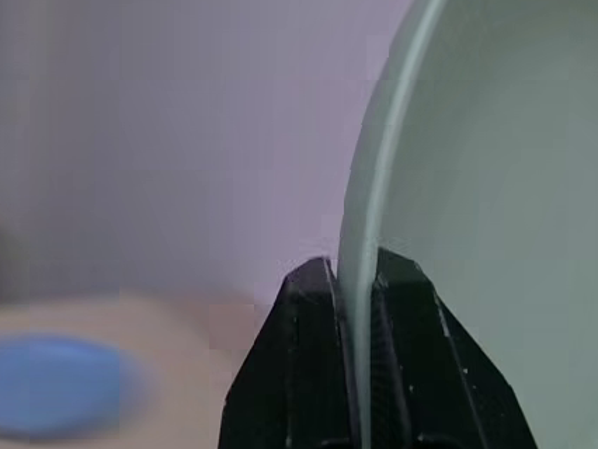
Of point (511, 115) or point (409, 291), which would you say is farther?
point (511, 115)

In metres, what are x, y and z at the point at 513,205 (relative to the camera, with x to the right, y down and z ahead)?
(0.049, -0.004, 0.128)

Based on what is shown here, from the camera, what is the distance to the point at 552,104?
0.438 ft

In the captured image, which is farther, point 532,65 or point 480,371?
point 532,65

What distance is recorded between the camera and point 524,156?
12.9cm

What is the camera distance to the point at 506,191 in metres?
0.13

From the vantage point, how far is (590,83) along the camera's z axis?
140mm

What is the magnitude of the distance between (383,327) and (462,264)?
5.7cm

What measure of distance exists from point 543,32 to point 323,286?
9.0 cm

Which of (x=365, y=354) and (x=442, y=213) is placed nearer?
(x=365, y=354)

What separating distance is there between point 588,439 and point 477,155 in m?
0.10

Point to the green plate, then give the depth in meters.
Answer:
(550,251), 0.139 meters

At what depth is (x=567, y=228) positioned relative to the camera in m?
0.14

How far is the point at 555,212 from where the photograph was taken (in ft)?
0.45

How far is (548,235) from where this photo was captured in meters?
0.14

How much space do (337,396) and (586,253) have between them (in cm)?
11.3

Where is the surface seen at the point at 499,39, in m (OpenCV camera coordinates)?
(0.043, -0.039, 0.119)

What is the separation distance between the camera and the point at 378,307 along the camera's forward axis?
7.2cm
